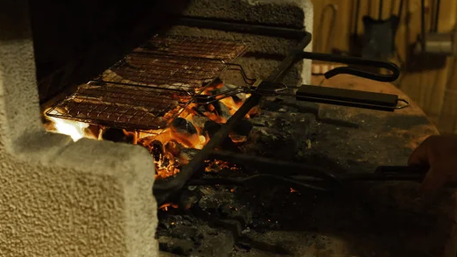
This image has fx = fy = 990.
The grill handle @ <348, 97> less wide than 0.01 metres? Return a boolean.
false
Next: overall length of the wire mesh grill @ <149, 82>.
0.43 metres
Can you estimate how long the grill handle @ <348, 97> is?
0.21 metres
